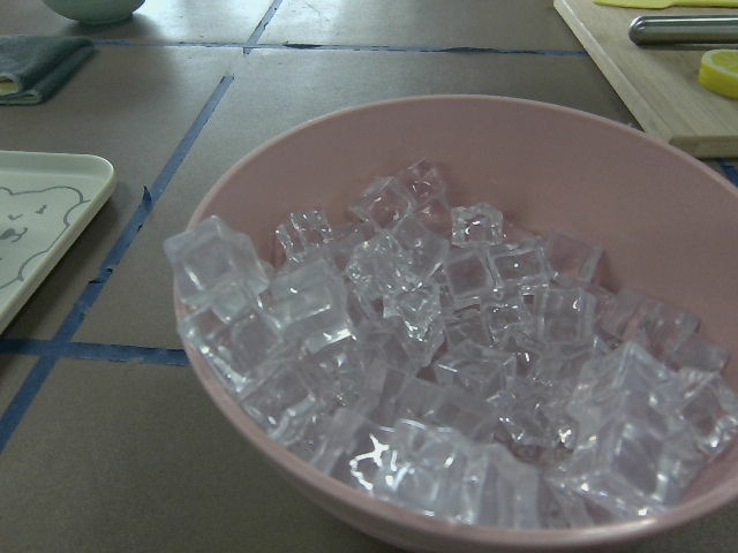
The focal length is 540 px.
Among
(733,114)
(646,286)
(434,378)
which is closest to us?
(434,378)

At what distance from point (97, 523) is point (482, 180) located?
22.4cm

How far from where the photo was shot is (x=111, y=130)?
0.432 meters

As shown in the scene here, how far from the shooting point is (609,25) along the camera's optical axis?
53.2 cm

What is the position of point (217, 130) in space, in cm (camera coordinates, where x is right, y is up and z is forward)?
(-12.2, 11.9, 42.9)

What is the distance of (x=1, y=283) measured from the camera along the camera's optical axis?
30.3 cm

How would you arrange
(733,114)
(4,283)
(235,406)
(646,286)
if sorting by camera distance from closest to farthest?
(235,406) → (646,286) → (4,283) → (733,114)

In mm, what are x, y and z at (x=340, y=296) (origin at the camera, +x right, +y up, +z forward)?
(-10, -6, 192)

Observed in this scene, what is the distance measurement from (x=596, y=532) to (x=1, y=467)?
0.770ft

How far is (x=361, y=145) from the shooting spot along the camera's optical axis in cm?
25.0

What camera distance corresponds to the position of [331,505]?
0.129 metres

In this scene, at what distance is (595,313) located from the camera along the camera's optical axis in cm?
22.1

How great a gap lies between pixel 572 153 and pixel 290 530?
200mm

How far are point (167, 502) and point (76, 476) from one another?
1.69 inches

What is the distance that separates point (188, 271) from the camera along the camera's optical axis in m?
0.159

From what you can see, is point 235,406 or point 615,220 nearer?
point 235,406

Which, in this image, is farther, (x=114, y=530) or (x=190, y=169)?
(x=190, y=169)

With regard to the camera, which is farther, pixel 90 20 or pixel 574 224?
pixel 90 20

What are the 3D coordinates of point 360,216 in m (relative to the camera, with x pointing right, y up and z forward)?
(-0.004, 0.030, 0.252)

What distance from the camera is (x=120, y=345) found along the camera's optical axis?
27.3 cm

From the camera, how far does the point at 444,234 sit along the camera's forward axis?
0.815 ft

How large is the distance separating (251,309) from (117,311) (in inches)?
6.57

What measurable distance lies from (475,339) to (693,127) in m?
0.288
